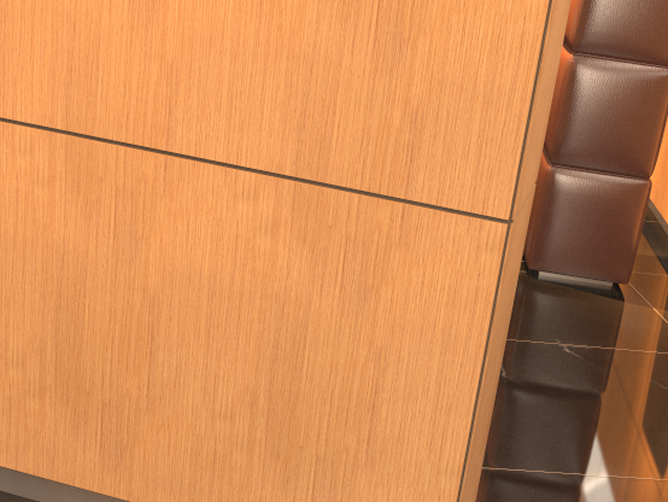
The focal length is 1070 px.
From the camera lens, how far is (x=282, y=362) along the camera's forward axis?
2.27 m

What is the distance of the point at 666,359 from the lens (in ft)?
13.2

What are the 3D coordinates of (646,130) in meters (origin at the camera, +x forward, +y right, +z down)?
(4.53, 1.34, -0.51)

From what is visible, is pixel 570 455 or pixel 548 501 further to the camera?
pixel 570 455

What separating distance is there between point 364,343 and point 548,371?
5.73 feet

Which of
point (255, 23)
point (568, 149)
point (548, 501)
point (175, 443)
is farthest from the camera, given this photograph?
point (568, 149)

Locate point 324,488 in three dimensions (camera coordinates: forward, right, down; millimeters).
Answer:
(2318, -19, 515)

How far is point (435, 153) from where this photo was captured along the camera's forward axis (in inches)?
80.8

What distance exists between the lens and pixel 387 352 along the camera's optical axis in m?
2.19

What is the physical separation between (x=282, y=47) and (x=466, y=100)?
1.23 feet

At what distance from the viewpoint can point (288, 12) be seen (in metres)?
2.07

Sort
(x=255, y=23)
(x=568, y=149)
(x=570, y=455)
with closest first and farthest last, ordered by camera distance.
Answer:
1. (x=255, y=23)
2. (x=570, y=455)
3. (x=568, y=149)

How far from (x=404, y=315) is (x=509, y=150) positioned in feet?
1.31

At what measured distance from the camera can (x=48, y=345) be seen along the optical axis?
2.43m

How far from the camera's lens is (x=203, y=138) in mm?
2185

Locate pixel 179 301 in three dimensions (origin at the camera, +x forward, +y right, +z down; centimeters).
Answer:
(230, -33, 11)

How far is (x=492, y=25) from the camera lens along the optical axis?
77.1 inches

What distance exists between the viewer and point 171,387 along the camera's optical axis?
7.75 feet

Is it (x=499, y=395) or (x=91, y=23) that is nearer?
(x=91, y=23)

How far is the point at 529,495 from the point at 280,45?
151cm

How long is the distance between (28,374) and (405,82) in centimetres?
111

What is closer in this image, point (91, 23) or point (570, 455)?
point (91, 23)

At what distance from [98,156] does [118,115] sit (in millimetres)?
104
